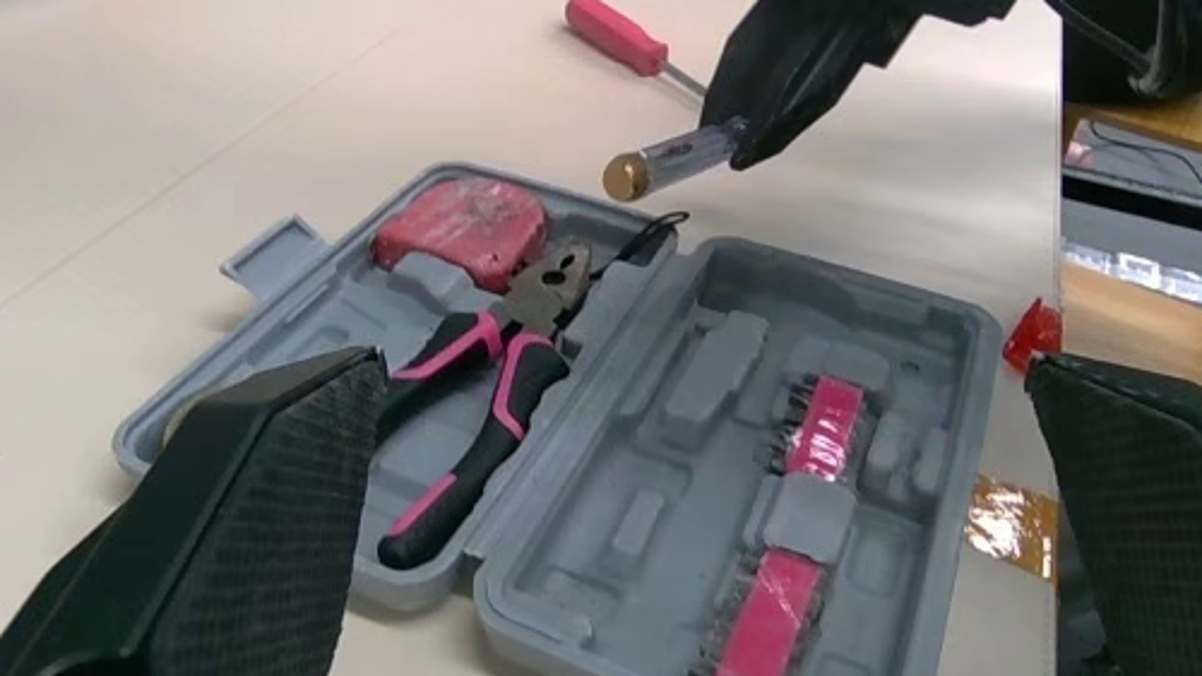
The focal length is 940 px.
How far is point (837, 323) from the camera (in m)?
0.37
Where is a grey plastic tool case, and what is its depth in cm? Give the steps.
Pixel: (604, 544)
Opposite edges: (427, 413), (955, 569)
Size in the image = √((955 − 427)² + (569 − 413)²) = 551 px
Actual size ≈ 17.4 cm
Depth = focal length × actual size / size in the image = 940 × 17.4 / 551 = 29.7 cm
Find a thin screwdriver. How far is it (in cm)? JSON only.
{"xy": [594, 18], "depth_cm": 56.6}
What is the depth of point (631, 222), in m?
0.40
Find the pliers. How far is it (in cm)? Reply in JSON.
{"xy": [518, 328], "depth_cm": 34.6}
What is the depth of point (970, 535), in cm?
30.4
